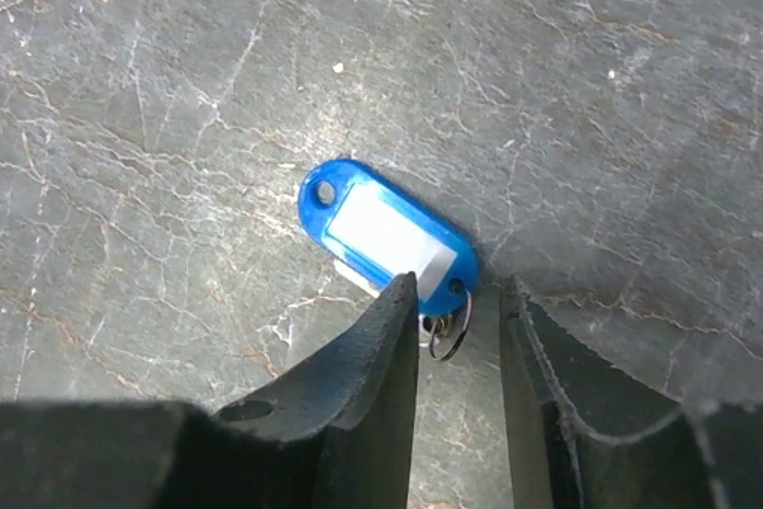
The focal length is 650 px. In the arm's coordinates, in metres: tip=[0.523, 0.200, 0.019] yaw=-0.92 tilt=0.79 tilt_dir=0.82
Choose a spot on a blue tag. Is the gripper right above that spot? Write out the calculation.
Blue tag: at (363, 219)
Where the gripper would land: (460, 283)
Error right in the image ≈ -0.023 m
Error up in the image ≈ 0.015 m
Image right, in the arm's axes = (cos(yaw), sin(yaw)) = (cos(-0.92), sin(-0.92)) = (0.606, -0.796)
Image up, in the arm's axes = (-sin(yaw), cos(yaw)) = (0.796, 0.606)
Move = error right × image right + error up × image up = -0.023 × (0.606, -0.796) + 0.015 × (0.796, 0.606) = (-0.002, 0.027) m
New position = tip + move = (0.523, 0.200) + (-0.002, 0.027) = (0.521, 0.227) m
Distance to move = √((-0.002)² + 0.027²) = 0.027 m
Lined up (within 0.02 m)? 0.027 ≥ 0.02, so no
